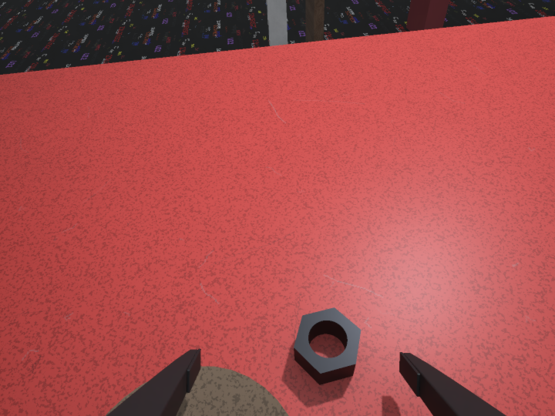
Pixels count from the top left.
> how far do the fingers have to go forward to get to the nut
(in m) Round it. Return JSON.
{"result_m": 0.02}
> What is the lateral distance, with direction, from the gripper tips to the spot at (78, 312)? (in m) Round it. Return JSON. Positive means right.
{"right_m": -0.11}
> What is the depth gap between the gripper fingertips and the spot at (147, 236), along the approach direction only? (in m) Round it. Return JSON.
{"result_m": 0.07}
> Distance between end-effector fingertips and the spot at (181, 290)? (in m) Round it. Return JSON.
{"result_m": 0.08}
> Going by the picture from the wrist, should the gripper shift up or shift down to point at the spot at (147, 236)? Return JSON.
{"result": "up"}
> I need the approach-axis distance from the fingertips to the spot at (78, 312). (in m) Round it. Return JSON.
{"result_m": 0.04}
